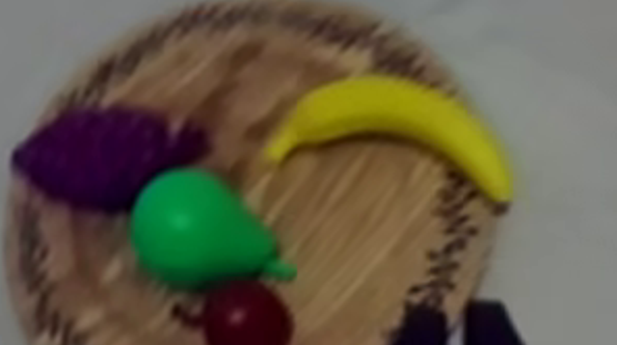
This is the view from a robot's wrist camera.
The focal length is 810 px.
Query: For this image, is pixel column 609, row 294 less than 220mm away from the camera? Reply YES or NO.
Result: NO
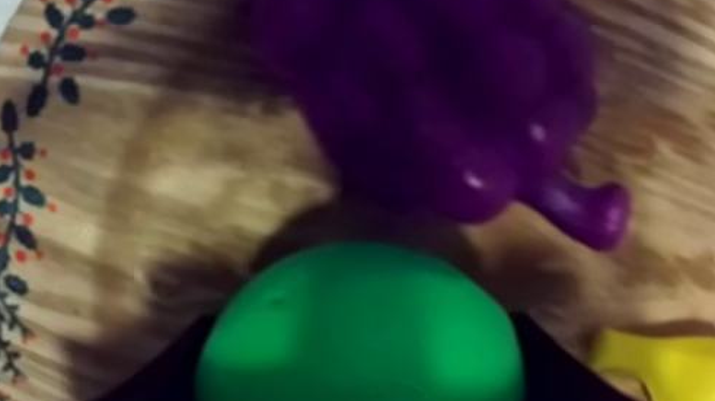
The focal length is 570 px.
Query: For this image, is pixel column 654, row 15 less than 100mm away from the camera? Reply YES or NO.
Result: NO
